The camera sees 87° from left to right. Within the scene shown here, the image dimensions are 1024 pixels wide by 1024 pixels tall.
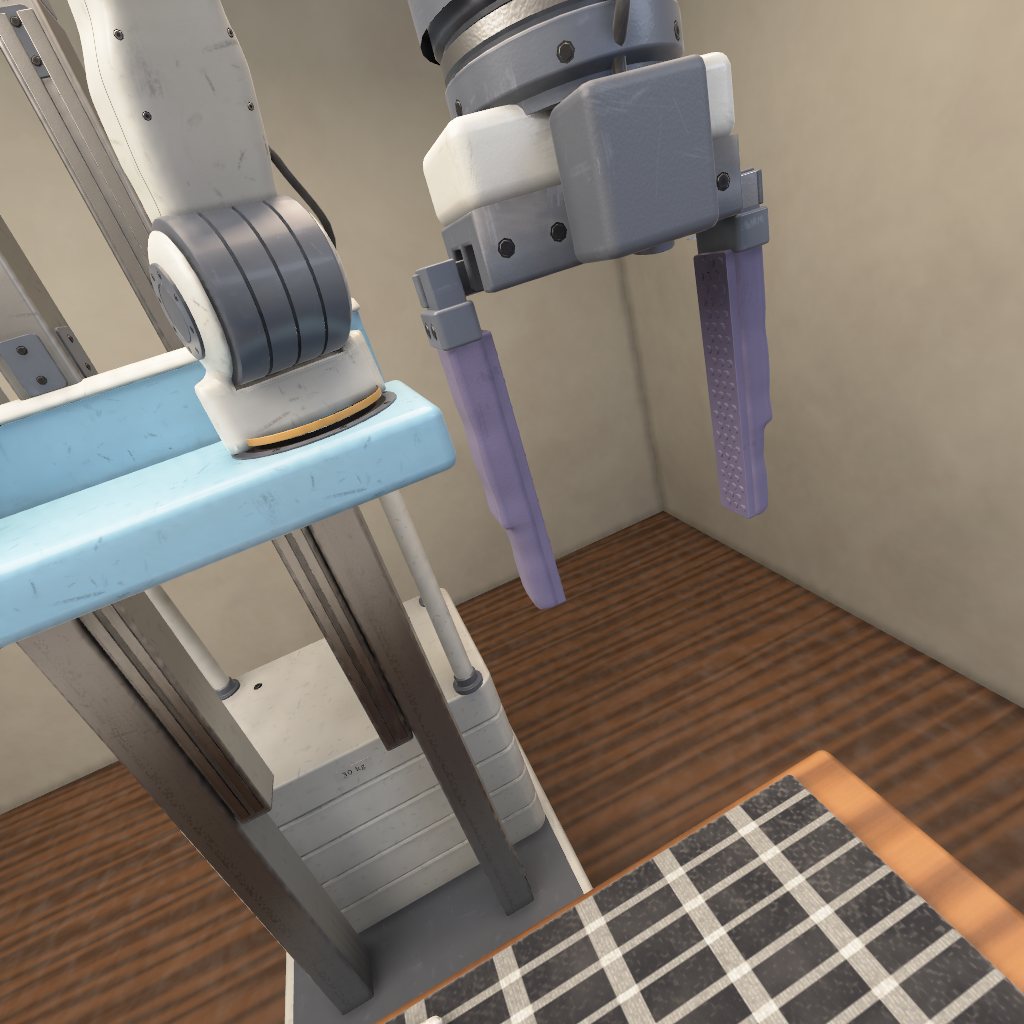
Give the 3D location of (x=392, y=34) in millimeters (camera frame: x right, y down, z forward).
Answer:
(-344, -1376, 1546)

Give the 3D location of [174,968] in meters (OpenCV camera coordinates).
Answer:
(-0.784, 1.061, 1.247)

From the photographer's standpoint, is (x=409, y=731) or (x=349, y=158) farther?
(x=349, y=158)

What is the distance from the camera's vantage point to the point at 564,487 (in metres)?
2.24

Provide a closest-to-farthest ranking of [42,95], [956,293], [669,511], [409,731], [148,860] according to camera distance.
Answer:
1. [42,95]
2. [409,731]
3. [956,293]
4. [148,860]
5. [669,511]

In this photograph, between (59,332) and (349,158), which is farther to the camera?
(349,158)

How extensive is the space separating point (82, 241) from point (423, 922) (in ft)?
6.09

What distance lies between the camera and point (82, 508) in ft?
1.26

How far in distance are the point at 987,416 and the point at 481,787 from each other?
118.7 centimetres

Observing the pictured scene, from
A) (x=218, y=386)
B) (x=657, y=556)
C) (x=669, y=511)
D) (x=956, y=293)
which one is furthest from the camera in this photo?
(x=669, y=511)

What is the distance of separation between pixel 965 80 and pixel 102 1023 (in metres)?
2.50

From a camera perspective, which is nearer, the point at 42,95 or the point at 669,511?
the point at 42,95

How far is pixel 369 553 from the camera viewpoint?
633 mm

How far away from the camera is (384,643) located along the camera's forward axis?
26.76 inches

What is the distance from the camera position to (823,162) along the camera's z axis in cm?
116.3

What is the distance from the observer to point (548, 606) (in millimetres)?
197

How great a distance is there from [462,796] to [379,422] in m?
0.66

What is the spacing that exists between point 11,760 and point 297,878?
176.7 cm

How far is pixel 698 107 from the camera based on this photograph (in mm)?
122

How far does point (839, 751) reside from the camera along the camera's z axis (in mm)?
1264

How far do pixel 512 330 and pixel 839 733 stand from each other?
5.166 ft

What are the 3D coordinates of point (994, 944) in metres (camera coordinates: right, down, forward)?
(0.327, 0.293, 0.363)

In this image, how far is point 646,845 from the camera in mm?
1199
